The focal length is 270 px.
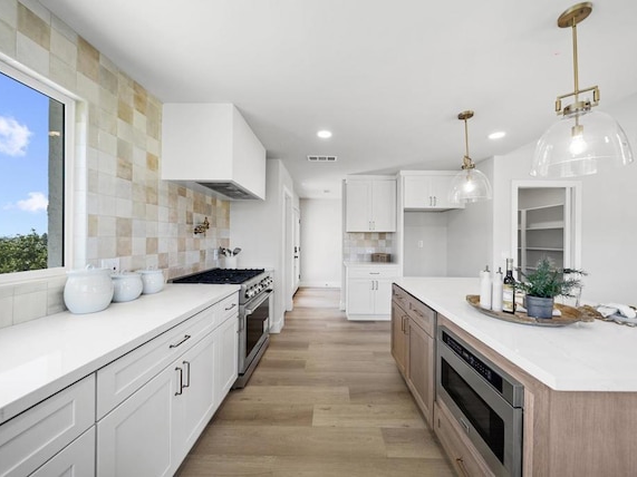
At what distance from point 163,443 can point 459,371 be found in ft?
4.77

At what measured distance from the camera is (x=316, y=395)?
2.22 meters

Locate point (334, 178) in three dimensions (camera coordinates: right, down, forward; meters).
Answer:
(0.31, -1.11, 4.95)

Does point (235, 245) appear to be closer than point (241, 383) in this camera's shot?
No

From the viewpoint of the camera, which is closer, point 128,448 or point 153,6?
point 128,448

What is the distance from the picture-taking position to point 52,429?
78cm

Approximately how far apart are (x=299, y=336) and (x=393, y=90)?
3013 millimetres

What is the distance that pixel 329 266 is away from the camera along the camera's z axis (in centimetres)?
705

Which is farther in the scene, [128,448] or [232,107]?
[232,107]

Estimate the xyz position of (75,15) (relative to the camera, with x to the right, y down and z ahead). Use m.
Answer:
(-1.22, -1.13, 1.42)

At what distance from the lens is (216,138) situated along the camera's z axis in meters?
2.29

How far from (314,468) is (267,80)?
8.19 ft

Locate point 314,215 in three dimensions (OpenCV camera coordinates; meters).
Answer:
(-0.08, -0.61, 7.06)

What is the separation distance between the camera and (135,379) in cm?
110

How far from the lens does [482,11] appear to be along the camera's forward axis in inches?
49.8

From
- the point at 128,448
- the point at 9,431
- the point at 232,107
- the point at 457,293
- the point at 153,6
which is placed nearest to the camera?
the point at 9,431

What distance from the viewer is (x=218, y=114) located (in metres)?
2.29

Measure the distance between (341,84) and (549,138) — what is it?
1.33 meters

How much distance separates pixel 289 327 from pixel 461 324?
3.02 metres

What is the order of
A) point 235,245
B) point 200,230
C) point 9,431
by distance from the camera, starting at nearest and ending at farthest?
point 9,431, point 200,230, point 235,245

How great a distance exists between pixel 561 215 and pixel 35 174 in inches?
210

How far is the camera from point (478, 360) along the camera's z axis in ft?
3.77

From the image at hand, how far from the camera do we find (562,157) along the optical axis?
123 cm
